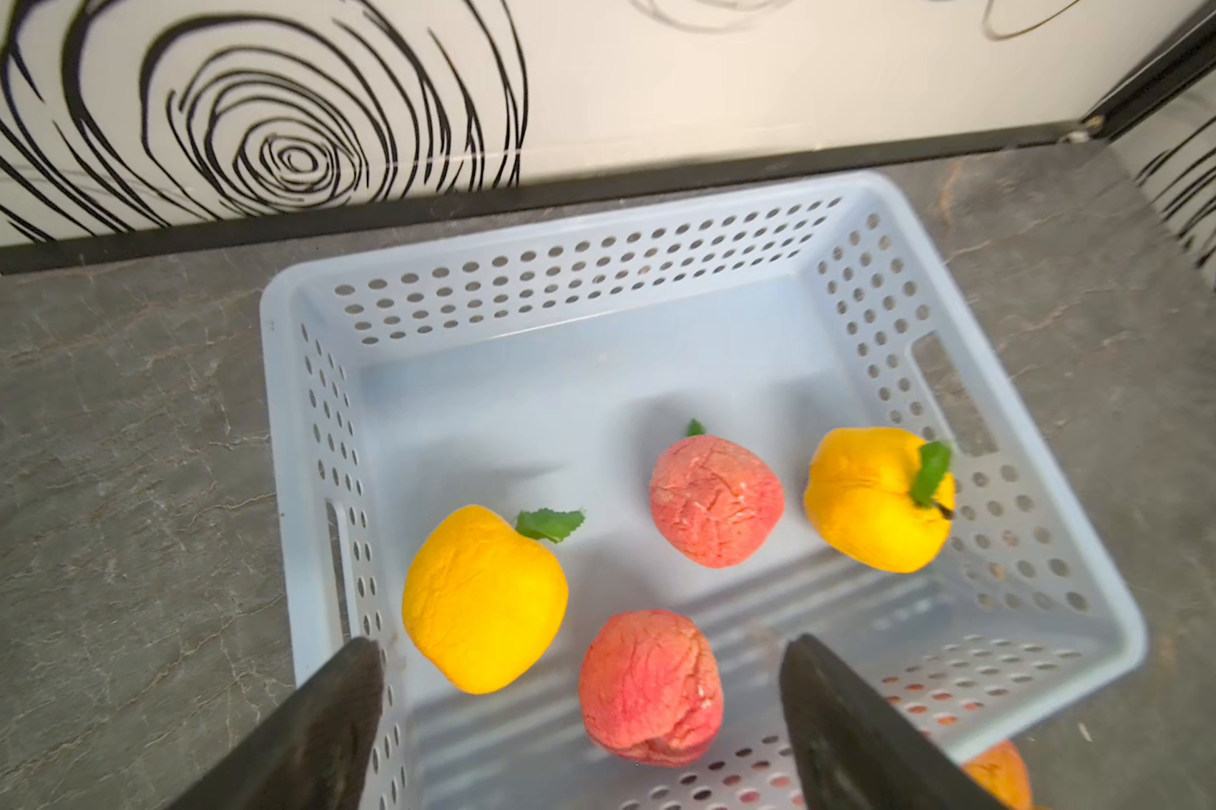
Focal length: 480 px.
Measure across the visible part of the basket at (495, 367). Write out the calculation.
Real size ≈ 34.8 cm
Edges: (285, 578), (1049, 451)
Size in the image = √((1049 − 285)² + (578 − 451)²) = 774 px
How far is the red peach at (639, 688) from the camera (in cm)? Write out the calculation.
Real size ≈ 6.1 cm
Edges: (579, 688), (721, 688)
Size in the image = 721 − 579 = 142 px
Distance = focal length × real size / size in the image = 480 × 6.1 / 142 = 20.6 cm
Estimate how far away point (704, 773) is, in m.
0.22
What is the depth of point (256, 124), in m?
0.28
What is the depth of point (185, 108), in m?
0.27
